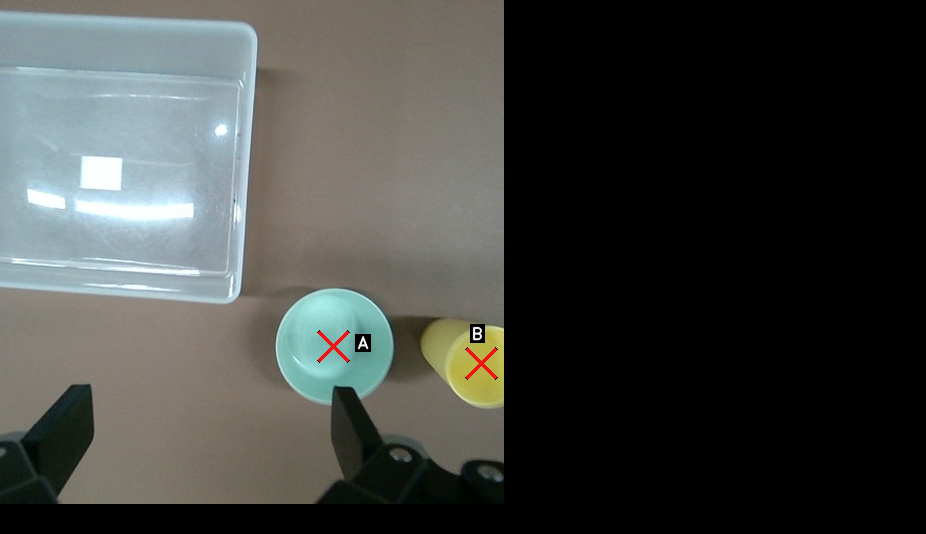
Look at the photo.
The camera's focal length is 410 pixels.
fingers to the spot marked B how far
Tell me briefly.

36.7 cm from the fingertips.

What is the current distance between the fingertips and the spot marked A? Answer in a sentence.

It's 32.0 cm.

